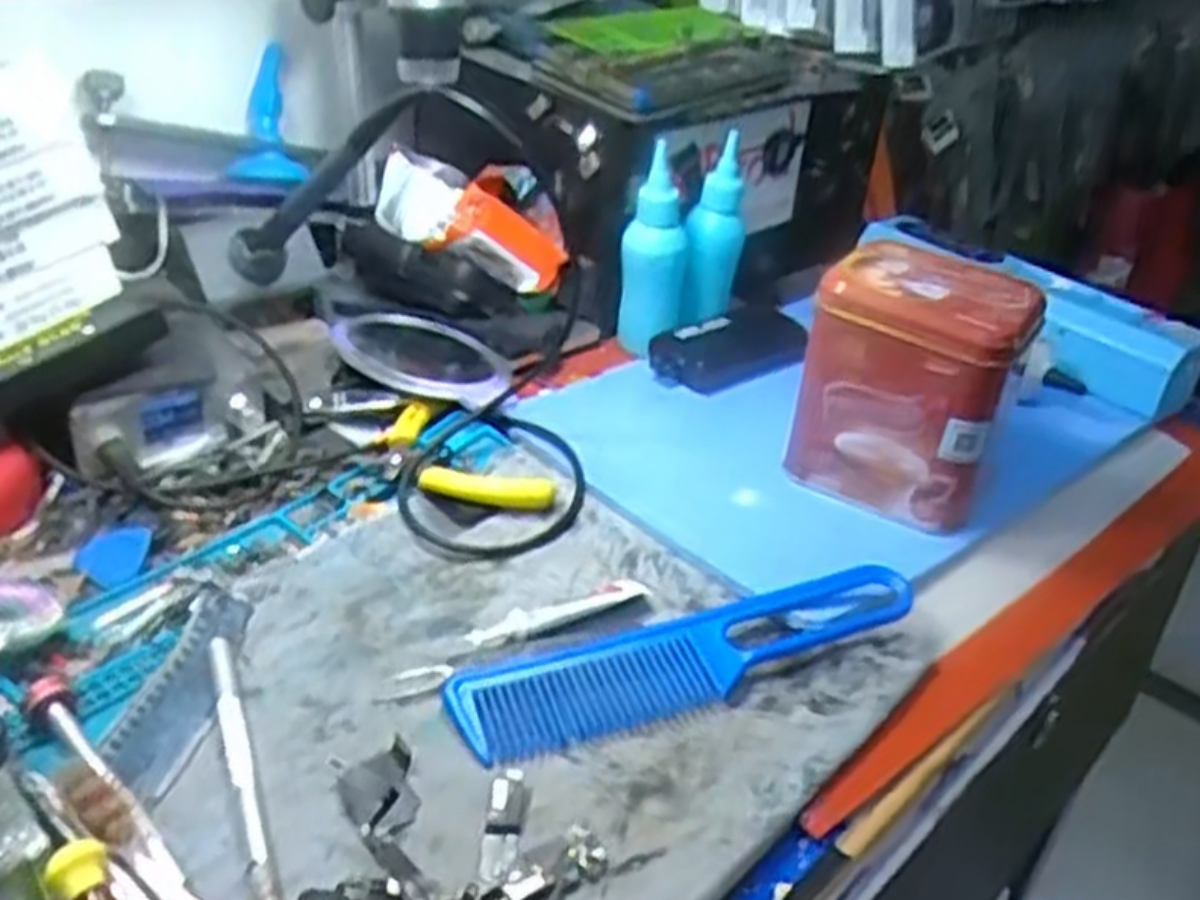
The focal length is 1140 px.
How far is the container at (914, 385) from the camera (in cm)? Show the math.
Edges: (951, 254), (855, 505)
Actual size: about 12.4 cm
Size in the image = sqrt((951 - 855)^2 + (505 - 254)^2) = 269 px
Depth = focal length * actual size / size in the image = 1140 * 12.4 / 269 = 52.6 cm
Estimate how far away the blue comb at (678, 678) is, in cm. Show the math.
Edges: (455, 726), (911, 606)
Actual size: about 17.8 cm
Size in the image = sqrt((911 - 455)^2 + (726 - 606)^2) = 472 px
Depth = focal length * actual size / size in the image = 1140 * 17.8 / 472 = 43.0 cm
